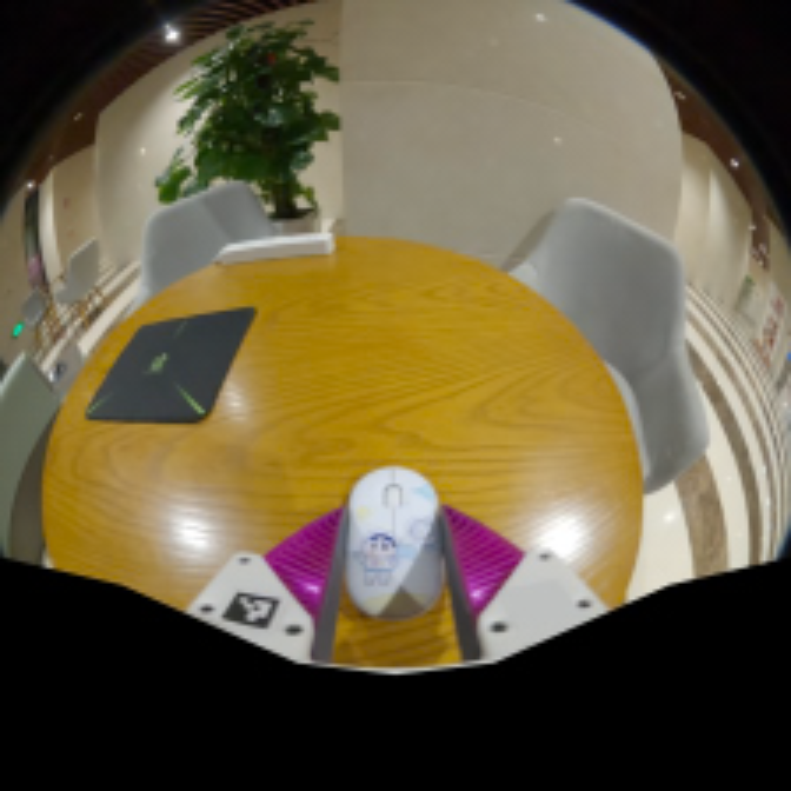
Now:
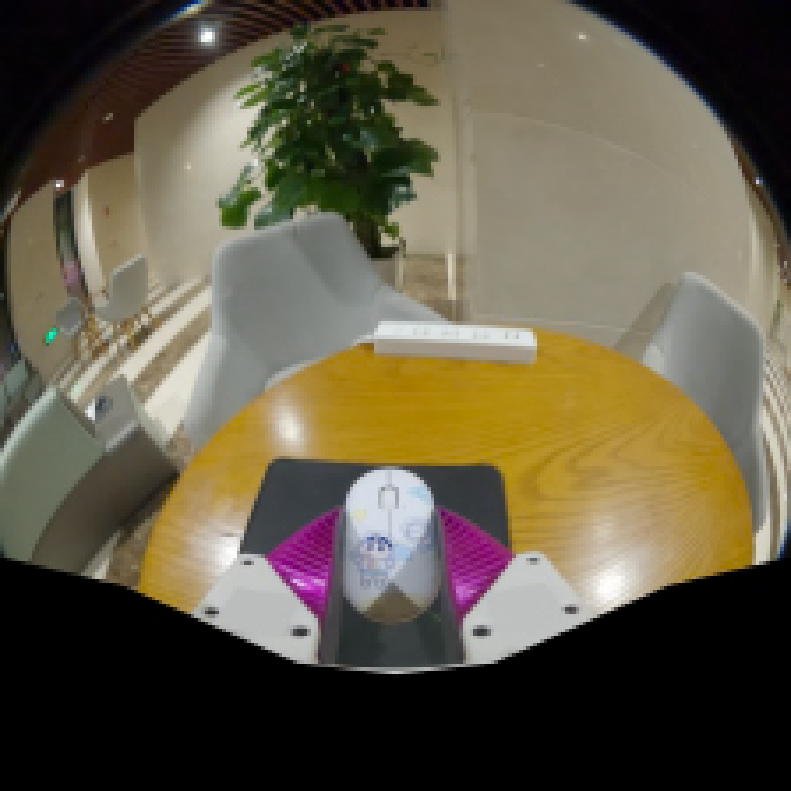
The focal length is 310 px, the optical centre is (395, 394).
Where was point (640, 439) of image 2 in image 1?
[403, 294]
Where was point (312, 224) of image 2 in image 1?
[221, 191]
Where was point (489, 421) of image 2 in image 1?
[267, 291]
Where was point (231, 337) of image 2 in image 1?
[154, 288]
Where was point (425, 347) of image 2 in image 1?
[251, 257]
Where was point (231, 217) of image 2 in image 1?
[165, 194]
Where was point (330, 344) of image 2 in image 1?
hidden
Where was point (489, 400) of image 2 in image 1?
[276, 280]
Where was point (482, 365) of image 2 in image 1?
[286, 262]
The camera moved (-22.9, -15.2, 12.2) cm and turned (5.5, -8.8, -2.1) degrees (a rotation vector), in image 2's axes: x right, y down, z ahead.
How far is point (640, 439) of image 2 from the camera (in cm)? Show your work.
In image 1: (403, 294)
Lens distortion: too large to triangulate
Depth by eye ≈ 29.2 cm
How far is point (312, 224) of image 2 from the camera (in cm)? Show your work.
In image 1: (221, 191)
Lens distortion: too large to triangulate
Depth by eye ≈ 88.7 cm
